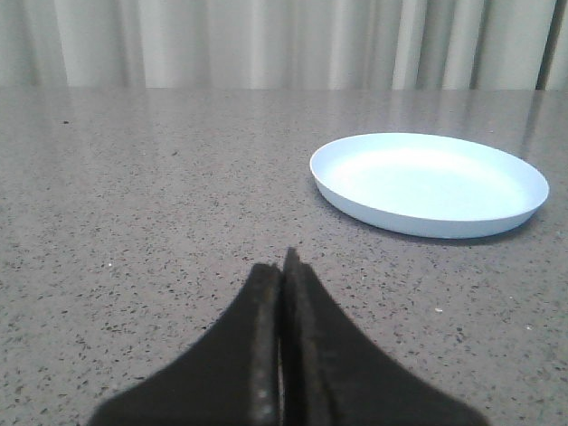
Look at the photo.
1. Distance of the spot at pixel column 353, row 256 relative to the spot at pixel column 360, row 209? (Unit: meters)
0.04m
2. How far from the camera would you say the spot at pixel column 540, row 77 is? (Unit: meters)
0.76m
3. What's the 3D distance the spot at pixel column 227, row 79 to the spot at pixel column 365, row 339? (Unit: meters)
0.72m
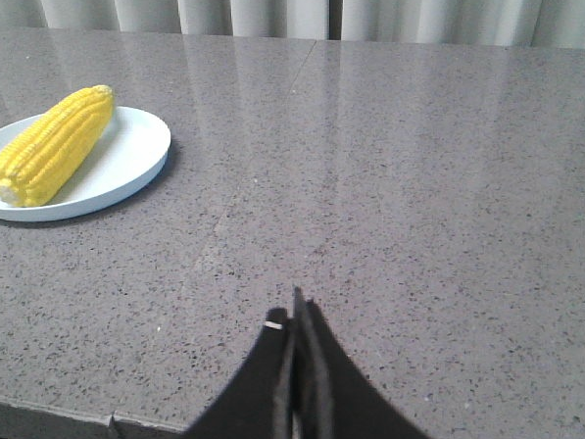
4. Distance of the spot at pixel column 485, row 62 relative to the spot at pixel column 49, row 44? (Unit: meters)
0.64m
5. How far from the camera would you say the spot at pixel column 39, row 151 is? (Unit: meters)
0.39m
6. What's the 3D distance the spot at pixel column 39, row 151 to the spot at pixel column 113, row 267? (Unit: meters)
0.13m
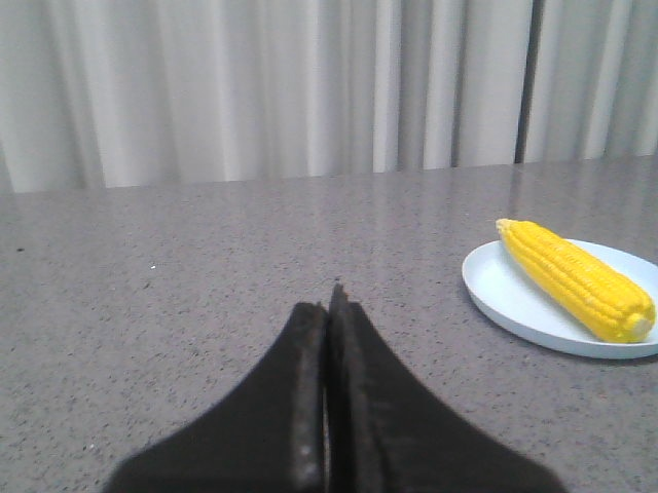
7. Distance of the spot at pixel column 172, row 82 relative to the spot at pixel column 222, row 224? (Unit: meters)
0.26m
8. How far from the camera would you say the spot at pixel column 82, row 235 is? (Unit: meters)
0.60m
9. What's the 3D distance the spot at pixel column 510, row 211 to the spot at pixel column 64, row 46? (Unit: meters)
0.65m
